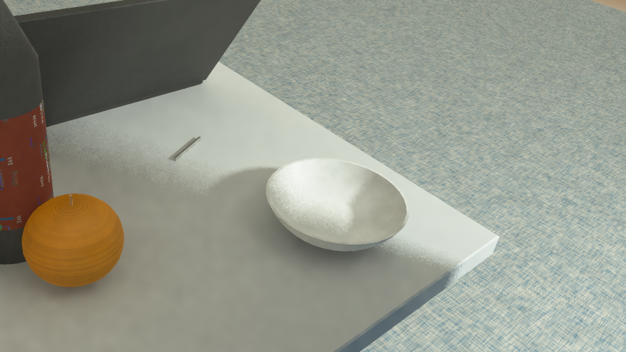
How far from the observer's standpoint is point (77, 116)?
77.1 centimetres

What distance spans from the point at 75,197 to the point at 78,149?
21.4 cm

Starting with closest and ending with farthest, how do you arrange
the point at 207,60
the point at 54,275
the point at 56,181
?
1. the point at 54,275
2. the point at 56,181
3. the point at 207,60

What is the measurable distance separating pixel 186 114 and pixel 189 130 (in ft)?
0.14

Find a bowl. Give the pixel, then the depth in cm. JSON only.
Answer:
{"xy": [337, 203], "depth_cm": 69.6}

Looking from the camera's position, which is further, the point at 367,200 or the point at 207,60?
the point at 207,60

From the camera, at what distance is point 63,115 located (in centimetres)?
74.9

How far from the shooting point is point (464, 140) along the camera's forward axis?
2280 millimetres

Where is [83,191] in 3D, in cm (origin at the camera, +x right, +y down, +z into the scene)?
(-25.1, 1.6, 65.2)

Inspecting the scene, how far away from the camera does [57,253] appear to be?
1.604ft

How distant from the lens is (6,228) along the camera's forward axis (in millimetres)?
524

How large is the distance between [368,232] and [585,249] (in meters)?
1.39

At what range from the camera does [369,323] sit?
55.3 centimetres

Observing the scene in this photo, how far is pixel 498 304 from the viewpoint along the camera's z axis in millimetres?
1544

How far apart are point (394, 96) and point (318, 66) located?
38.8 cm

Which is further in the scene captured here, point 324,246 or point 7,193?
point 324,246

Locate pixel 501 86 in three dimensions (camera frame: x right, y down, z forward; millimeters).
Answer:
(880, -417, 2790)

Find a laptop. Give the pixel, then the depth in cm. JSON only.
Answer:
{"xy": [128, 50], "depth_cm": 69.6}

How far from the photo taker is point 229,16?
76.7cm
